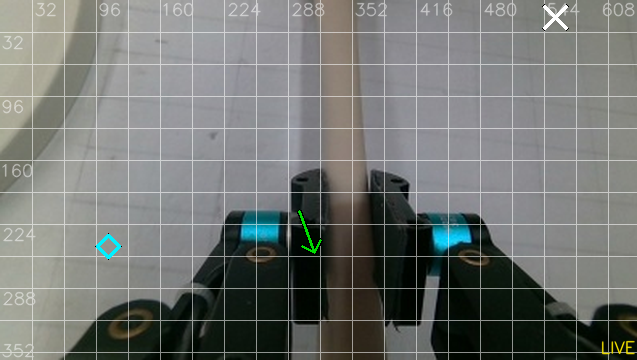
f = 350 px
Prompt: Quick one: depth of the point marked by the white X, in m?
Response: 0.156

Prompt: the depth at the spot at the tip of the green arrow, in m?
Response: 0.067

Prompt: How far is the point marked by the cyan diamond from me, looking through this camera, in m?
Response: 0.110

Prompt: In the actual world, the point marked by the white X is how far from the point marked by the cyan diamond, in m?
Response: 0.202

